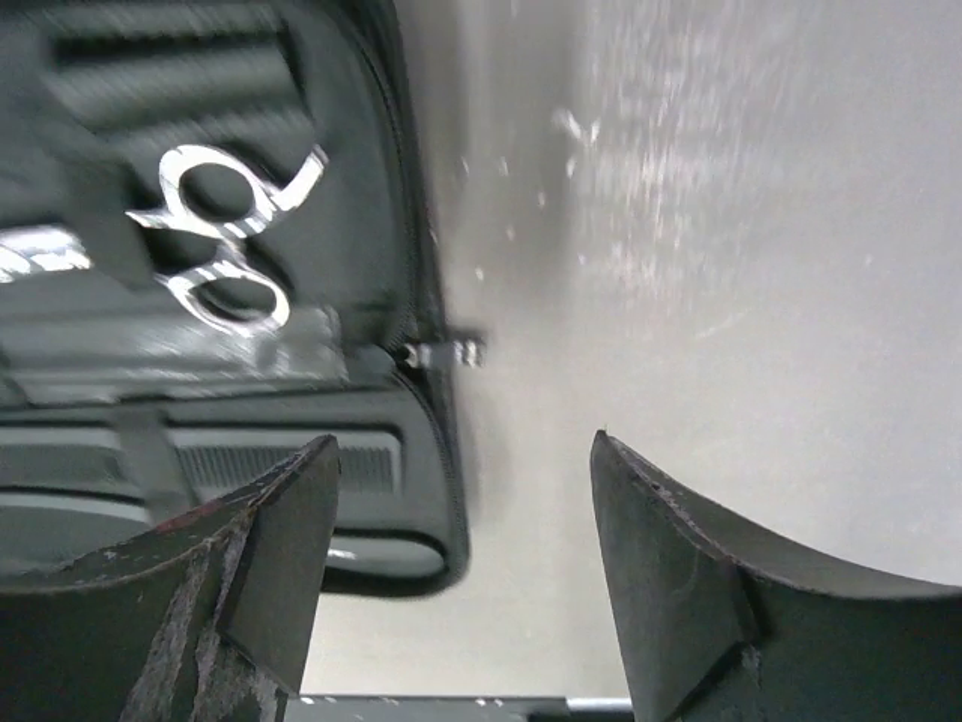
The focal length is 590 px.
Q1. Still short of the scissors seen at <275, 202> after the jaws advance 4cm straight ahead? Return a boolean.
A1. True

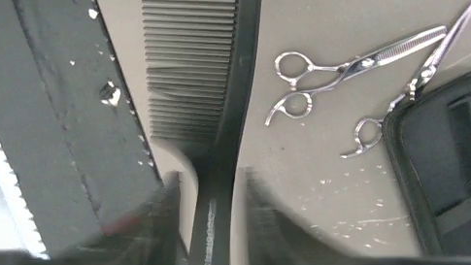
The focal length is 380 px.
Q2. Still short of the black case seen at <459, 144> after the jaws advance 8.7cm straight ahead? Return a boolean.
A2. True

